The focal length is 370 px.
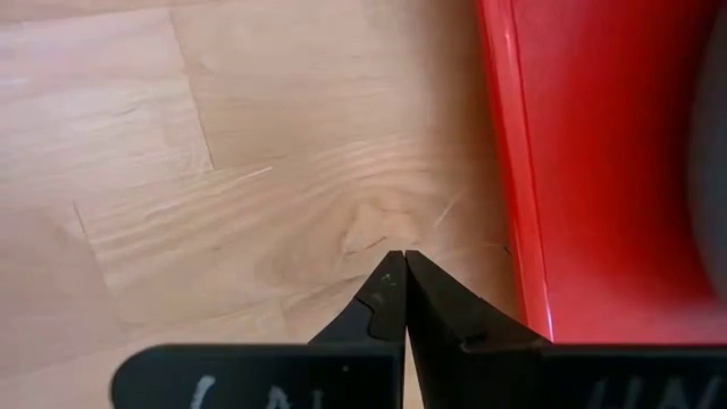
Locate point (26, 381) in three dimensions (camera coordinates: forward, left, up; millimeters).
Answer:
(109, 101, -52)

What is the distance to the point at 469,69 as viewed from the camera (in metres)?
0.126

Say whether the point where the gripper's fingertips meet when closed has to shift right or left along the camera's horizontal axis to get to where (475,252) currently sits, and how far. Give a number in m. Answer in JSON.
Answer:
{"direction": "right", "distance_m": 0.032}

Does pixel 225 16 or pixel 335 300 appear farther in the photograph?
pixel 335 300

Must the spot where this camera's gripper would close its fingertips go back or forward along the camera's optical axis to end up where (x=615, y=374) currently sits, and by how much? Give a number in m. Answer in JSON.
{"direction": "back", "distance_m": 0.075}

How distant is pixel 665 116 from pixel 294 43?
5.33 inches

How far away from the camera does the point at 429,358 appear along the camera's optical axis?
72 mm

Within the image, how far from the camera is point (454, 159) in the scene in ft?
0.430

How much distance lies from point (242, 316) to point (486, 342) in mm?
89

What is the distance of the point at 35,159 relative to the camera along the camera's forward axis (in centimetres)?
9.9

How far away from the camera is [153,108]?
104mm

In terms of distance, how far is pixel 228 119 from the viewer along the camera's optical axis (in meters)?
0.109

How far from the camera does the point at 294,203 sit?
119 millimetres

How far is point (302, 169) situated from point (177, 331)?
0.066m

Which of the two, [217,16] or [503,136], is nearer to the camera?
[217,16]

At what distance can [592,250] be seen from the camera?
0.469 feet

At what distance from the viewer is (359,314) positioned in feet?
0.223

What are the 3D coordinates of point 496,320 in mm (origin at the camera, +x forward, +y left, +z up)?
(66, -23, -20)

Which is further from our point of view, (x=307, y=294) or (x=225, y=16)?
(x=307, y=294)

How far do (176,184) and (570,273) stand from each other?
14.5 cm

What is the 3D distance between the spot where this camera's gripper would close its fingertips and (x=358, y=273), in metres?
0.025

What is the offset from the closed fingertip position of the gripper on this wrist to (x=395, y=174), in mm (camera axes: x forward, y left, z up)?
(17, 0, 31)

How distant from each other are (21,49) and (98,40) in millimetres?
18

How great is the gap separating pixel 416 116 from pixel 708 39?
0.360 feet

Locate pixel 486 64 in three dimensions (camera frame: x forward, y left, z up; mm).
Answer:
(122, -40, 48)
